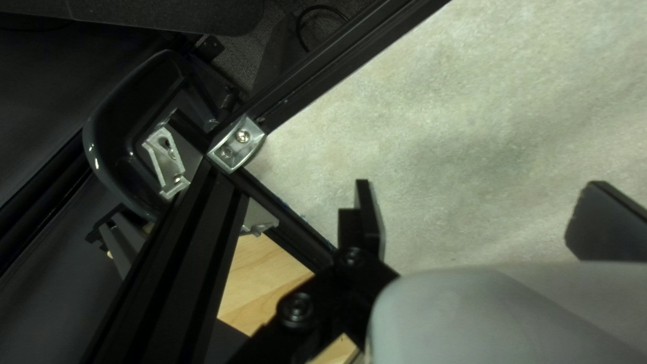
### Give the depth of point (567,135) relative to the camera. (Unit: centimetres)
Maybe 23.4 centimetres.

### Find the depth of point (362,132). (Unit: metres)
That's 0.231 metres.

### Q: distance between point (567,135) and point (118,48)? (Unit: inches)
Straight line: 34.2 inches.

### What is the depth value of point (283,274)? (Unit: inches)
Around 12.6 inches.

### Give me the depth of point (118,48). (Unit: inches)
The camera is 31.2 inches from point (118,48).

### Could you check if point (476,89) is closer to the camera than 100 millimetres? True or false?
False

